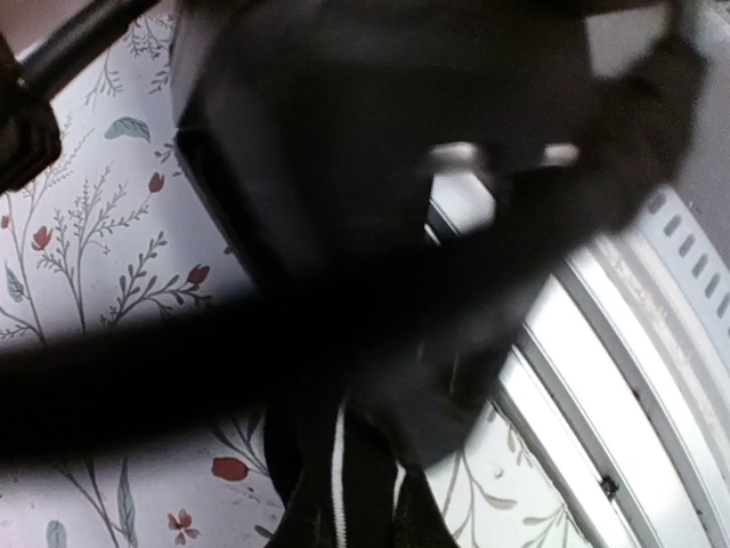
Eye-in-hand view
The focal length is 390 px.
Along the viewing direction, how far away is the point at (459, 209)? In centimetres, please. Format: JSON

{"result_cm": 12.8}

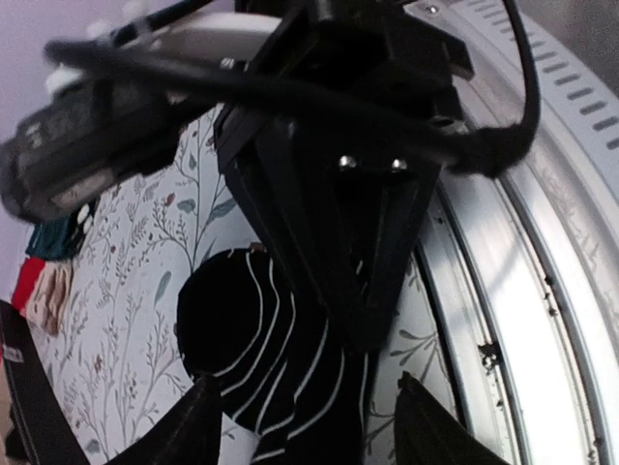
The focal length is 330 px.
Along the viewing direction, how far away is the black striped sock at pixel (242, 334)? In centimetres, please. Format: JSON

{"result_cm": 14.7}

